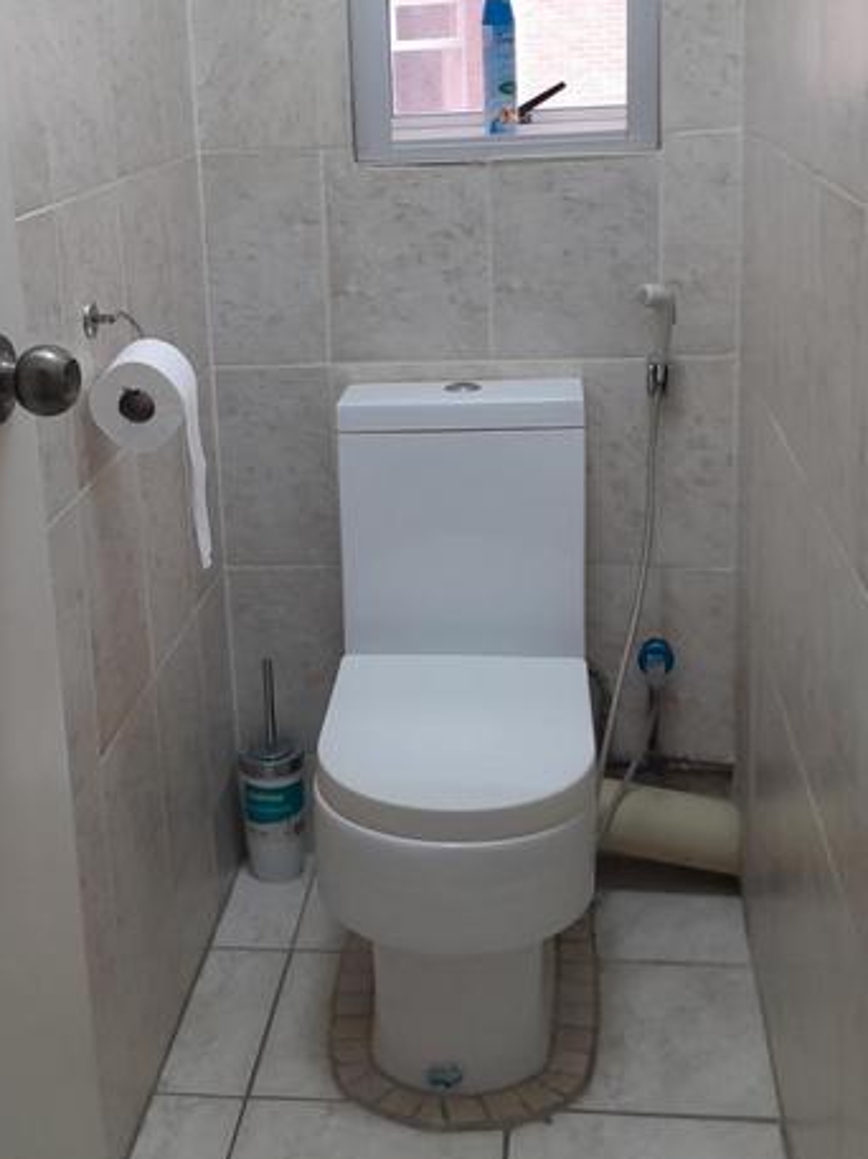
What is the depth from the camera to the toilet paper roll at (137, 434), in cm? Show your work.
Opposite edges: (89, 387), (212, 554)
Actual size across the line of sight ≈ 23.9 cm
Size in pixels = √((212 - 89)² + (554 - 387)²) = 207 px
Focal length ≈ 1520 px
Distance from the camera = focal length · actual size / size in pixels = 1520 · 23.9 / 207 = 175.5 cm
